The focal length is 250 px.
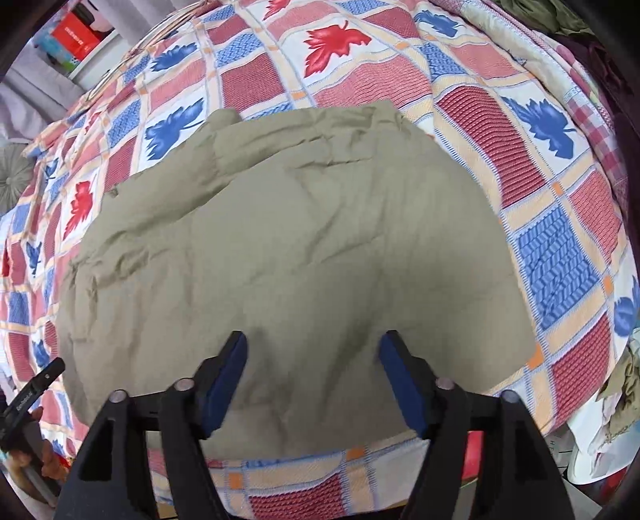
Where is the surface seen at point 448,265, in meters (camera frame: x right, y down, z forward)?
(0.078, -0.005, 0.129)

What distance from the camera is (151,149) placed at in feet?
0.997

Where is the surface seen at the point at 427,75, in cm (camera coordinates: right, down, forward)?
(13.4, -23.3, 19.5)

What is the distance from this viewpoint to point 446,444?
4.7 centimetres

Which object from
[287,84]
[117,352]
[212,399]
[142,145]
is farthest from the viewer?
[142,145]

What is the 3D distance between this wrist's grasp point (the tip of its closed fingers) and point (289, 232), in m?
0.066

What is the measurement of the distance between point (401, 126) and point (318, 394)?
21.9 cm

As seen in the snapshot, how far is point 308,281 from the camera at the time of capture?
138mm

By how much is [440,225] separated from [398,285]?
0.047m

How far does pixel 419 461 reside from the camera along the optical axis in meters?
0.121

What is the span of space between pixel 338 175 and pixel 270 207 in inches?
1.95

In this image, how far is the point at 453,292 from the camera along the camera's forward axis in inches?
4.94

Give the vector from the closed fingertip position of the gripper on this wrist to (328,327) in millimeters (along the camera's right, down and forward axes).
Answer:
(7, -8, 0)

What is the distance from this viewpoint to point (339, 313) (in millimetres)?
131

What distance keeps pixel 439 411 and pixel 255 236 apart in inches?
5.36

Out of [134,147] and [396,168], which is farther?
[134,147]

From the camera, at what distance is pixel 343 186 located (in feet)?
0.493

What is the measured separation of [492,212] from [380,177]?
0.084 meters

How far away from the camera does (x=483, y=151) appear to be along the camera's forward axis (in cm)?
17.3

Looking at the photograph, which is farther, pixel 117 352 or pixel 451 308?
pixel 117 352

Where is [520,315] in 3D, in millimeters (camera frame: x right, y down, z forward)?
(133, 27, 116)

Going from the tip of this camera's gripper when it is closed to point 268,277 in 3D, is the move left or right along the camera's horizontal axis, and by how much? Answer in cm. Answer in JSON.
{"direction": "left", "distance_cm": 2.7}

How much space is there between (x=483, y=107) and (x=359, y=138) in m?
0.163

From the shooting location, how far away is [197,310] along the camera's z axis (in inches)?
5.84

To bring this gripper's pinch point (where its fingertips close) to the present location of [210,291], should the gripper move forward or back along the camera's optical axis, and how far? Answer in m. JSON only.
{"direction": "forward", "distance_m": 0.021}

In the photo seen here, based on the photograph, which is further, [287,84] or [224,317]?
[287,84]

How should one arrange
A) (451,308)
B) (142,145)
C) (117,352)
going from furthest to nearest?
(142,145), (117,352), (451,308)
